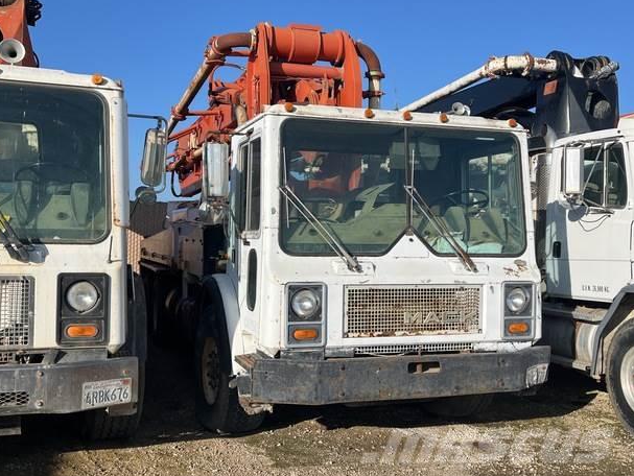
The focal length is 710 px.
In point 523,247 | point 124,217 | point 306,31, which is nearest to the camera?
point 124,217

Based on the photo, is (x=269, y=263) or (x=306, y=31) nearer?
(x=269, y=263)

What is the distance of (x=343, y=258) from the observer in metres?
4.99

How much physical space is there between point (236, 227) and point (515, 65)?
3.82 meters

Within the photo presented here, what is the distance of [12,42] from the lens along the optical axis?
4688 mm

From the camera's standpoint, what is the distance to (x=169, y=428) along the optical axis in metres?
6.00

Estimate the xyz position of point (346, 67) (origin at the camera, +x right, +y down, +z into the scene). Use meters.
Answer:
(0.29, -1.71, 7.08)

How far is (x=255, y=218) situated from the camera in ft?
17.4

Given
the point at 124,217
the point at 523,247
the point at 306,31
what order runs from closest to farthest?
the point at 124,217
the point at 523,247
the point at 306,31

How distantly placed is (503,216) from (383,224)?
1045mm

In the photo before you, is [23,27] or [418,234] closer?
[418,234]

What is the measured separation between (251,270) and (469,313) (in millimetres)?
1655

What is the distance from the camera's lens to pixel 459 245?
5.27 meters

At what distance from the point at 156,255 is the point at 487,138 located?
549 centimetres

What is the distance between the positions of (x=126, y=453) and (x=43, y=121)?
244cm

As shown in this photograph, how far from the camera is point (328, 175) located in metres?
5.17

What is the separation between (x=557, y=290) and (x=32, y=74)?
17.4ft

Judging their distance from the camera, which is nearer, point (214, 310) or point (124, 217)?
point (124, 217)

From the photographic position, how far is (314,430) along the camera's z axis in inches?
232

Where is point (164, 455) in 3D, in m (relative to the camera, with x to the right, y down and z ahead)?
(-1.12, 1.59, 5.17)

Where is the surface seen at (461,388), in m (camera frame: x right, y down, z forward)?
(1.02, 1.07, 5.03)

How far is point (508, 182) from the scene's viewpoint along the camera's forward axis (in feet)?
18.3

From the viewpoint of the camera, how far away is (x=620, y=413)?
5.94 meters
